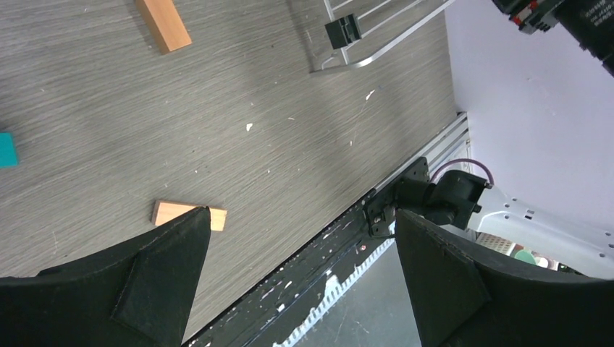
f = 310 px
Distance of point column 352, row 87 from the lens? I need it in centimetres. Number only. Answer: 48.6
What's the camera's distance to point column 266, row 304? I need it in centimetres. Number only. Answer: 42.7
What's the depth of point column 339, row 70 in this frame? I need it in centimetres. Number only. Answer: 38.7
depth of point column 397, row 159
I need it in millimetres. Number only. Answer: 590
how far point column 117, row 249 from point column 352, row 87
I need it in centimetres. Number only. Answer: 44.3
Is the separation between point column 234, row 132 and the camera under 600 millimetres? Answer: yes
